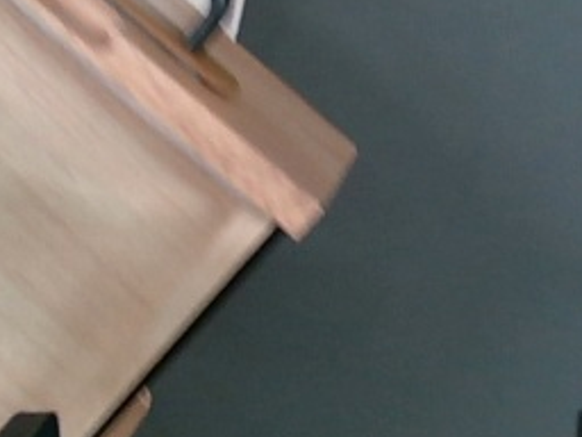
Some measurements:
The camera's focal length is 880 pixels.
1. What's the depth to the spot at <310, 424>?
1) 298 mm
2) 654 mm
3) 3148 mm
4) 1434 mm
2)
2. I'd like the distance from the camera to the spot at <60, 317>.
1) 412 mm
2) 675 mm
1)
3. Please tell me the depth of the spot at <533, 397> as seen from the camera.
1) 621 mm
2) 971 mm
1)
